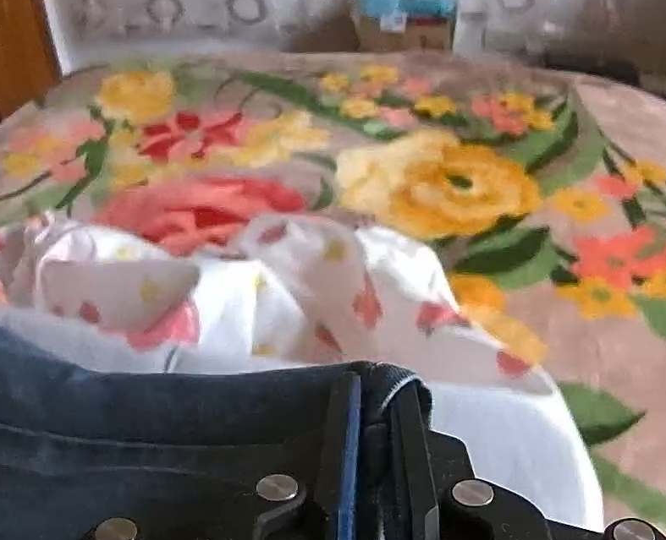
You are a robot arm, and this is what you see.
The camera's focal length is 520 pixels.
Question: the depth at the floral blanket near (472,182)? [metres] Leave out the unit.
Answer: 0.770

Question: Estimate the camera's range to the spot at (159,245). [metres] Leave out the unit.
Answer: 0.690

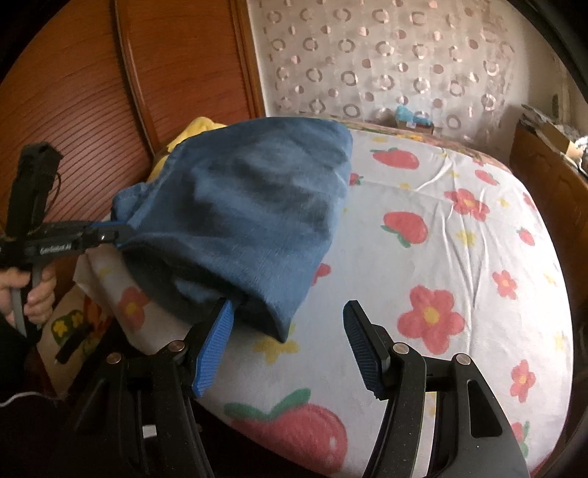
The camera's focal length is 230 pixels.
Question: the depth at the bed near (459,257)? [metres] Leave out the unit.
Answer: 0.163

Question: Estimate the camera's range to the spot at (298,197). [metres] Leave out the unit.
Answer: 0.188

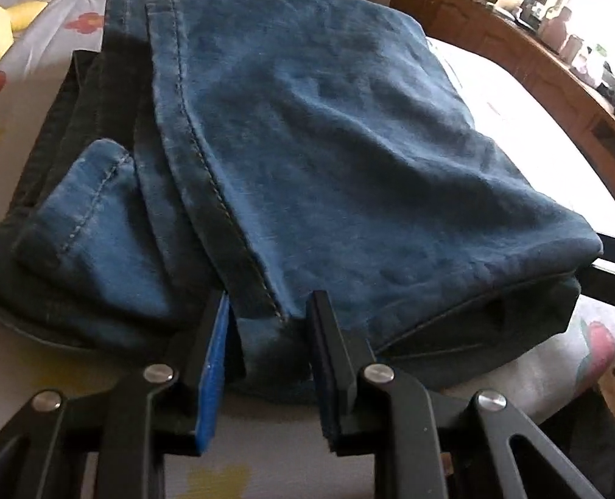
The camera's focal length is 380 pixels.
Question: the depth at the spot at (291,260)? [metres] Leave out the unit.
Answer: 0.133

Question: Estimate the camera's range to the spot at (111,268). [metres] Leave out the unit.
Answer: 0.108

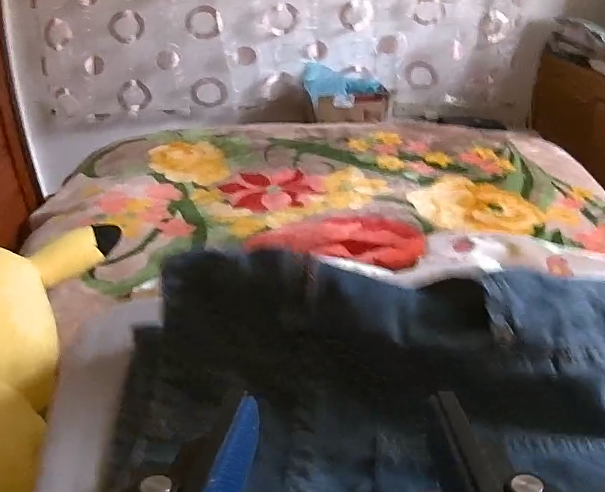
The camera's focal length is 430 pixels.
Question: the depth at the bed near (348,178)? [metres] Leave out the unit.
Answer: 1.000

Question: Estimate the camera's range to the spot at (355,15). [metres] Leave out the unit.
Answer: 1.635

